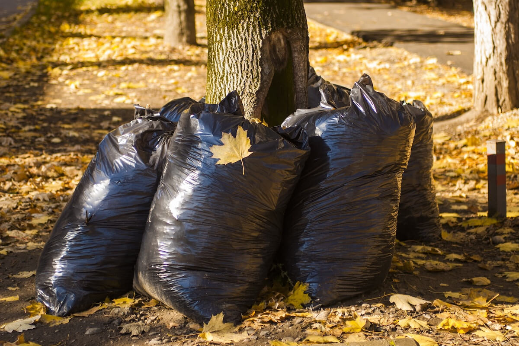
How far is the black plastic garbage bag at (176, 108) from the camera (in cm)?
618.7
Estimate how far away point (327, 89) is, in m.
6.617
